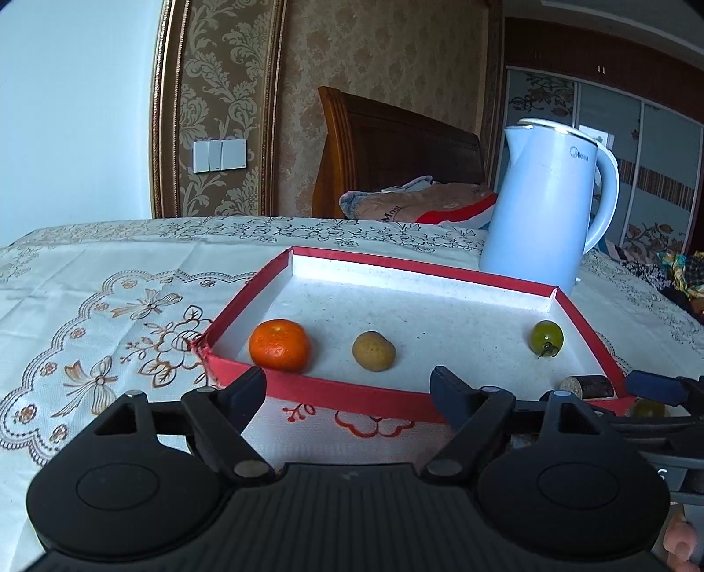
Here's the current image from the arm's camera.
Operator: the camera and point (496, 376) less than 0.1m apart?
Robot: No
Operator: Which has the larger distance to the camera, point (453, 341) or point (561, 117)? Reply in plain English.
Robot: Point (561, 117) is further.
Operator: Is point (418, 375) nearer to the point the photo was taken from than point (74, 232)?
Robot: Yes
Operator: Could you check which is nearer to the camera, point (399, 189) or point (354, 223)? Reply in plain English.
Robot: The nearer one is point (354, 223).
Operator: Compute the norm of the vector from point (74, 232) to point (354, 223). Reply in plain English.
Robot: Looks like 0.560m.
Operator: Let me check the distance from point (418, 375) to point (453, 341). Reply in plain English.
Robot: Just about 0.061m.
